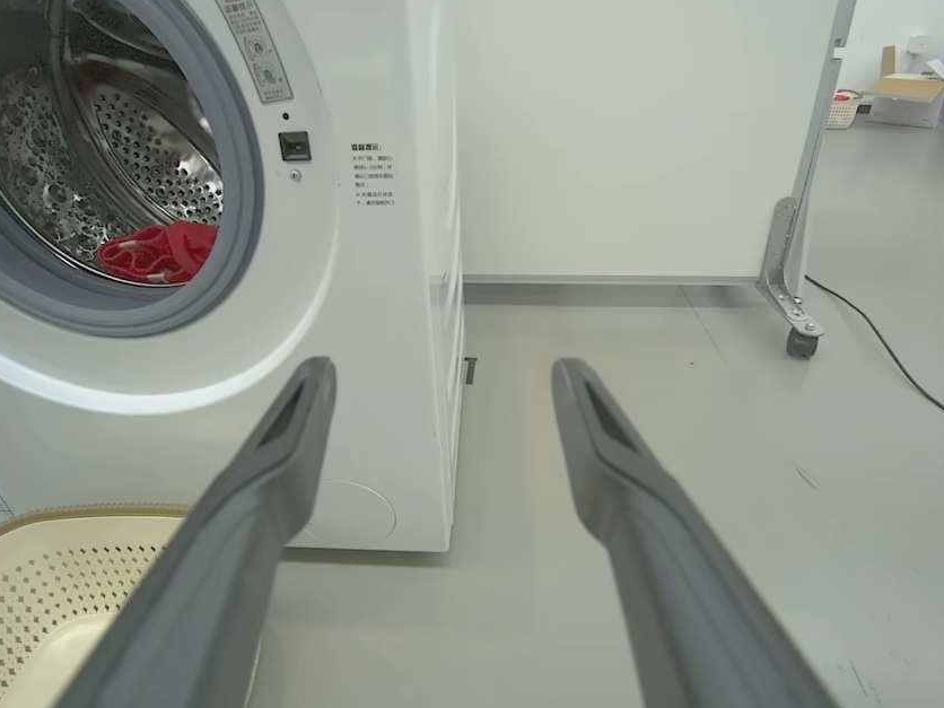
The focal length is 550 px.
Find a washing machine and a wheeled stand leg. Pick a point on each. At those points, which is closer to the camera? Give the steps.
Washing machine: pixel (78, 130), depth ~ 74.5 cm
Wheeled stand leg: pixel (801, 344), depth ~ 90.4 cm
Depths: 74.5 < 90.4
Closer to the camera: washing machine
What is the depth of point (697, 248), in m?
0.997
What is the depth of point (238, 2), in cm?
35.7
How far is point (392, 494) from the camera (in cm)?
56.0
